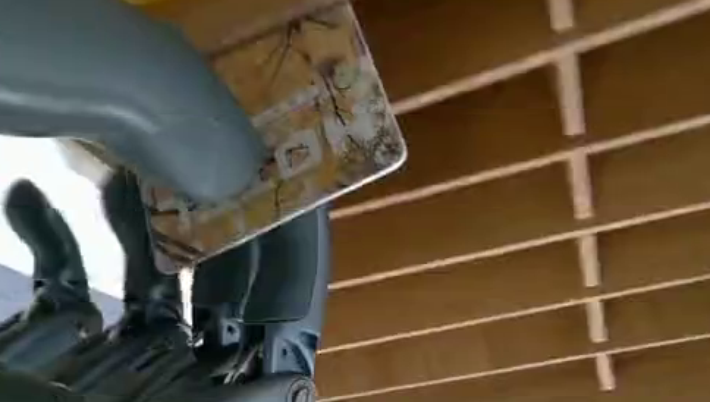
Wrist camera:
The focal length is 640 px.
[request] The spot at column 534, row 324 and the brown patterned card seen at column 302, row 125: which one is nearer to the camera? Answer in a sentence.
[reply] Of the spot at column 534, row 324 and the brown patterned card seen at column 302, row 125, the lower depth value goes to the brown patterned card seen at column 302, row 125.
